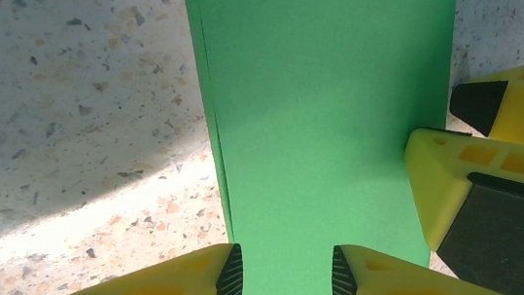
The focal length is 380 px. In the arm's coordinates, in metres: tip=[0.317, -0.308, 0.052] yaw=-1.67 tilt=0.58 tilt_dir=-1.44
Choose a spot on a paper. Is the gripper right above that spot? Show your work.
Paper: pixel (321, 65)
Spot straight below the gripper: (224, 193)
Error right in the picture ≈ 0.036 m
Error up in the picture ≈ 0.038 m
Picture right, in the arm's axes = (cos(yaw), sin(yaw)) = (cos(-1.67), sin(-1.67)) = (-0.099, -0.995)
Picture up, in the arm's axes = (-sin(yaw), cos(yaw)) = (0.995, -0.099)
Move = error right × picture right + error up × picture up = 0.036 × (-0.099, -0.995) + 0.038 × (0.995, -0.099) = (0.034, -0.040) m
New position = tip + move = (0.317, -0.308) + (0.034, -0.040) = (0.351, -0.348) m
Distance to move = √(0.034² + (-0.040)²) = 0.052 m
Lined up (within 0.02 m)? 0.052 ≥ 0.02, so no
